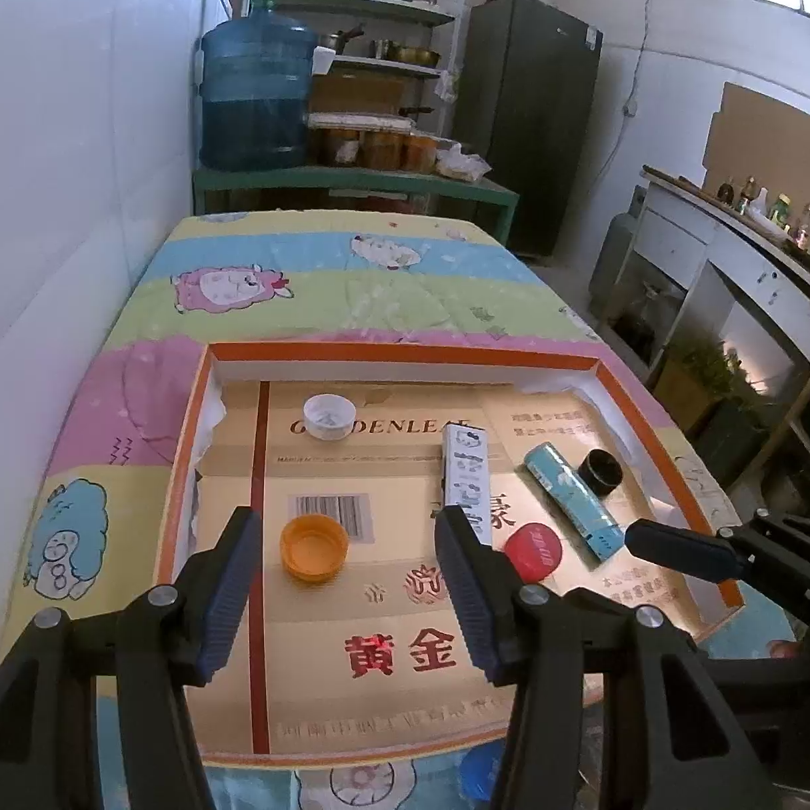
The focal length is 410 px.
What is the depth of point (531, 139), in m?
1.563
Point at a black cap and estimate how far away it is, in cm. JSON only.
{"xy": [599, 471], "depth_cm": 22.8}
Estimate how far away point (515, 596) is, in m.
0.076
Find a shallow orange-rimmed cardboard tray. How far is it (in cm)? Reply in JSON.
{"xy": [196, 409], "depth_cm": 21.6}
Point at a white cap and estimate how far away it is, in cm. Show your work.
Location: (330, 415)
Edge pixels: (303, 417), (356, 417)
Apparent span = 356 - 303 = 53 px
True span ≈ 3.1 cm
Depth = focal length × true span / apparent span = 410 × 3.1 / 53 = 24.0 cm
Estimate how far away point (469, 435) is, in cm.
22.9
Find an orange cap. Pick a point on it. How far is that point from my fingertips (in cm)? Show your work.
Where the fingertips would meet: at (349, 513), depth ≈ 13.1 cm
Orange cap: at (314, 549), depth ≈ 17.7 cm
Ahead = object depth - fingertip depth = 17.7 - 13.1 = 4.6 cm
Right of the fingertips ≈ -1.6 cm
Down from the fingertips ≈ 2.9 cm
Straight-line distance = √(ahead² + right² + down²) = √(4.6² + (-1.6)² + 2.9²) = 5.7 cm
